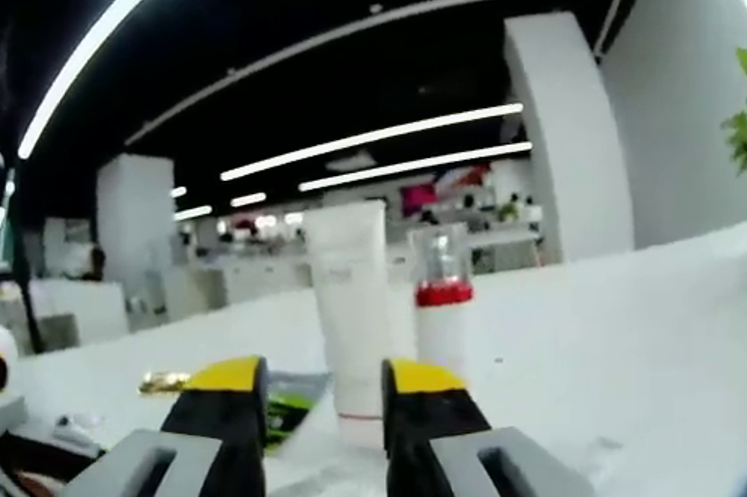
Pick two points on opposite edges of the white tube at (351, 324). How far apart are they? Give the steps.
Physical size ≈ 4.4 cm
Edge pixels: (323, 326), (388, 322)
Apparent size = sqrt((388 - 323)^2 + (326 - 322)^2) = 65 px
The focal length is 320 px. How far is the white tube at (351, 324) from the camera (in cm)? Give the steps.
Distance = focal length * physical size / apparent size = 320 * 4.4 / 65 = 21.7 cm
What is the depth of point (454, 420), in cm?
6.7
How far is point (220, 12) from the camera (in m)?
2.178
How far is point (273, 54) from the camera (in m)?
2.689
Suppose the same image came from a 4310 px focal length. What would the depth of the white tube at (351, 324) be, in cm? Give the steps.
Distance = focal length * physical size / apparent size = 4310 * 4.4 / 65 = 291.8 cm
